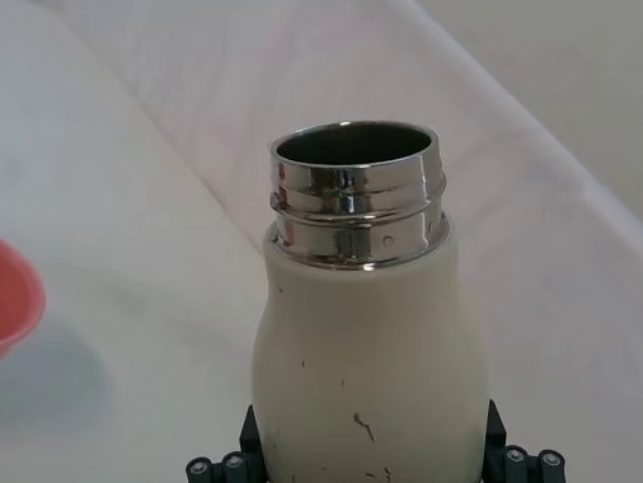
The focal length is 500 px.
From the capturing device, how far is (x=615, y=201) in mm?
416

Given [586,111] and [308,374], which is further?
[586,111]

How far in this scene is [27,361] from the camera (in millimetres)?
293

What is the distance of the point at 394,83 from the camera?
0.478 metres

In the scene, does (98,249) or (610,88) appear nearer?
(98,249)

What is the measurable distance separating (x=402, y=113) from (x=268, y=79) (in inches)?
5.97

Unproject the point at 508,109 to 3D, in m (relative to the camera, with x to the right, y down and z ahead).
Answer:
(0.167, -0.117, 0.439)

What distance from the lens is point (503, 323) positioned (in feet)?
1.482

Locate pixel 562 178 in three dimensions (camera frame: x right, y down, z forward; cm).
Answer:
(20.8, -5.4, 42.0)

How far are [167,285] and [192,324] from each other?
41 millimetres

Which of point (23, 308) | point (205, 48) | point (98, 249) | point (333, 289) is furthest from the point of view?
point (205, 48)

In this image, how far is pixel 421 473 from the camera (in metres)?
0.124

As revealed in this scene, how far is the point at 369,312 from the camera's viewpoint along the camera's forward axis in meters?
0.111

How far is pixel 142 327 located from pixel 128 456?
0.103 metres

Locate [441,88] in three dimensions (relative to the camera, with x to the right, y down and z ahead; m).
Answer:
(0.111, -0.141, 0.459)

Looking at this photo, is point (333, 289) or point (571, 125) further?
point (571, 125)

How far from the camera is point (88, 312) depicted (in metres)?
0.347

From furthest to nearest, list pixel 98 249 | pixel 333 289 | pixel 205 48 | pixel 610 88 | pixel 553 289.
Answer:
pixel 205 48 > pixel 610 88 > pixel 553 289 > pixel 98 249 > pixel 333 289

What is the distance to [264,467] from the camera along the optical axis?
14.8 cm

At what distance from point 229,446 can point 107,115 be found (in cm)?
39.3

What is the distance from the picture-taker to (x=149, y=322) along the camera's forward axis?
37.9 centimetres

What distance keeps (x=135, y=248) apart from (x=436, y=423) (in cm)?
36.3

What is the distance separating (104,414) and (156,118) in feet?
1.322
